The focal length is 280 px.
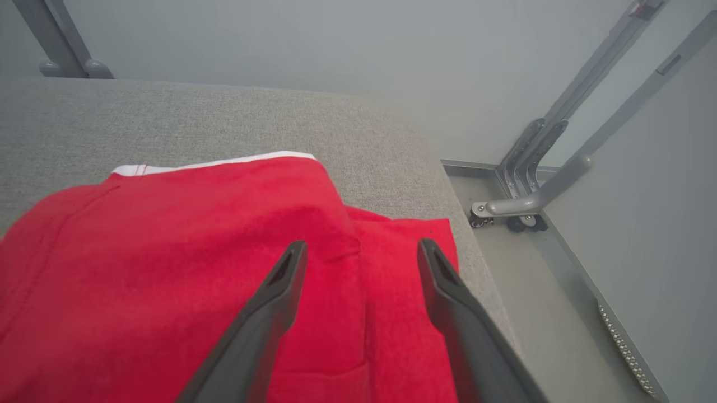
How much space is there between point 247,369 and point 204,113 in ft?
0.958

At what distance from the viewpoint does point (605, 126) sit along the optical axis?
1.796ft

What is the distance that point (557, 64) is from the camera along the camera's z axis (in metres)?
0.566

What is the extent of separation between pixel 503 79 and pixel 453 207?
49.1 cm

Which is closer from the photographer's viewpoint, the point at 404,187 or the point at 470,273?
the point at 470,273

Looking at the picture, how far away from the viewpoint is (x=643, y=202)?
47.8 cm

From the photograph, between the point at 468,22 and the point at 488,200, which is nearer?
the point at 468,22

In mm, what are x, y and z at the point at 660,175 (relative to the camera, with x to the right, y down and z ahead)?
(528, -83, 455)

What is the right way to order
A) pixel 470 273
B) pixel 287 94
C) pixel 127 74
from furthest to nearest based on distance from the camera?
pixel 127 74, pixel 287 94, pixel 470 273

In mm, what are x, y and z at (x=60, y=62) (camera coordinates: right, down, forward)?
(-540, -293, 468)

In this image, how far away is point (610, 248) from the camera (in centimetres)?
52.9

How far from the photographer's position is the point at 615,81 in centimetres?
55.3

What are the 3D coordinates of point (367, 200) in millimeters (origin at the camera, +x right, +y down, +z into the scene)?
(9, -20, 246)

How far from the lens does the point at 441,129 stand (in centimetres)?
68.4

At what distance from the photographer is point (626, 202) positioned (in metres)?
0.505

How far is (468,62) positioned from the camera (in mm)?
554

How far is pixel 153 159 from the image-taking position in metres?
0.225

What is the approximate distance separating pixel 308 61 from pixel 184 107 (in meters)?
0.324

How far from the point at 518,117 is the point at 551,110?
78mm

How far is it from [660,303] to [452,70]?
0.570 m

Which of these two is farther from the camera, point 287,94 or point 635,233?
point 635,233

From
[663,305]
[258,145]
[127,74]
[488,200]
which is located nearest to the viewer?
[258,145]

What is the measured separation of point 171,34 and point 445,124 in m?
0.583
